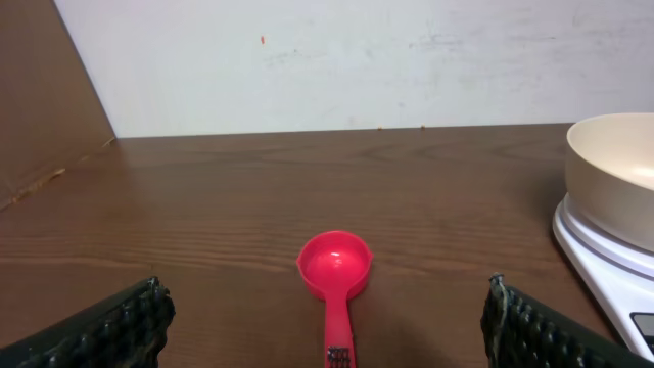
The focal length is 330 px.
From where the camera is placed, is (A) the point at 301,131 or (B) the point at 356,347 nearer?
(B) the point at 356,347

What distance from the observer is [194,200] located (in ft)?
1.467

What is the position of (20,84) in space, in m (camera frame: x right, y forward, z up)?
(-0.470, 0.500, 0.152)

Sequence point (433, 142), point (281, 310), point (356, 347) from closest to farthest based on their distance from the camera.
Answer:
point (356, 347)
point (281, 310)
point (433, 142)

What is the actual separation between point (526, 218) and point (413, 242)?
133 millimetres

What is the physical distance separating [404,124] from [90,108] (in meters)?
0.581

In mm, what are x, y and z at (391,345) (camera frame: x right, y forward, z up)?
(47, 250, -122)

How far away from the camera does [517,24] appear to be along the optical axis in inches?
19.36

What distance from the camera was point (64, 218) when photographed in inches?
17.20

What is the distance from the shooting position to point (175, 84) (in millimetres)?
603

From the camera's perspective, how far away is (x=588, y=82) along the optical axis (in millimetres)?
526

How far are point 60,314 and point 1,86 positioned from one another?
388mm

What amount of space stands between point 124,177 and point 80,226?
0.404 feet

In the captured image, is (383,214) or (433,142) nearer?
(383,214)

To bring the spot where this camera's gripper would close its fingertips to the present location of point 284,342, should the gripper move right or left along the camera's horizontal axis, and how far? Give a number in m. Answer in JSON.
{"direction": "left", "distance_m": 0.035}

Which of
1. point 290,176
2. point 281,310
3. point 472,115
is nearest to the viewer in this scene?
point 281,310

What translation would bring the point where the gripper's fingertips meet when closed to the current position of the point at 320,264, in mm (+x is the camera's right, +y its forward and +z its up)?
(-8, 215, -41)

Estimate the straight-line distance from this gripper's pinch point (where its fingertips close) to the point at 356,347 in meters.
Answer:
0.182

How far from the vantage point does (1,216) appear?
1.492ft

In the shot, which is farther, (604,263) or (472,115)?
(472,115)

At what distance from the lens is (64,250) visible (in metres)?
0.380

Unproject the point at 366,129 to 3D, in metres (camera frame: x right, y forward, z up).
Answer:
(0.066, 0.607, 0.100)

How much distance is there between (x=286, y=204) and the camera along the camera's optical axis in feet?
1.382

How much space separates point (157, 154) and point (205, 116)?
11.3 centimetres

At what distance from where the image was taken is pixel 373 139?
1.855ft

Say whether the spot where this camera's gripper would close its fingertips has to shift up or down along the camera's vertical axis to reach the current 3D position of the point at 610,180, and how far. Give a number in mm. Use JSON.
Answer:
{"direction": "up", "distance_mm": 36}

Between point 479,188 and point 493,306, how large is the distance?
35.2 centimetres
